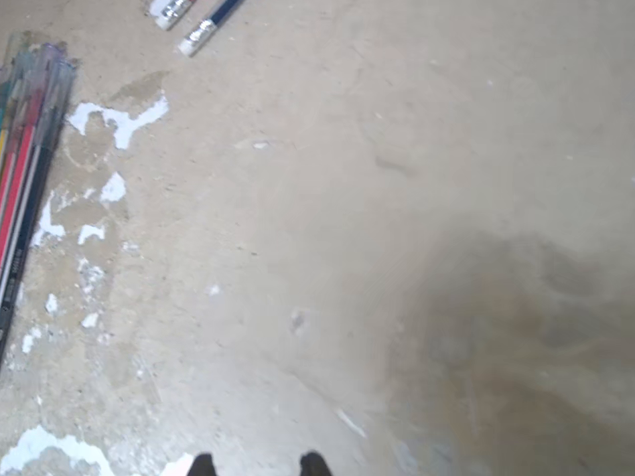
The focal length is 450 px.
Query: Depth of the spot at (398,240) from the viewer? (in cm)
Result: 16.5
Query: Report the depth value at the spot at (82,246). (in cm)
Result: 20.6
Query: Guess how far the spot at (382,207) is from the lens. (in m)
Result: 0.169
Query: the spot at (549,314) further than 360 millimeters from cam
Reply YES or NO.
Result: NO
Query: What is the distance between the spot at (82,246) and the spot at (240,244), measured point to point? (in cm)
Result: 8.6
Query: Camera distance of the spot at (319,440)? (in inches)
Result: 6.2
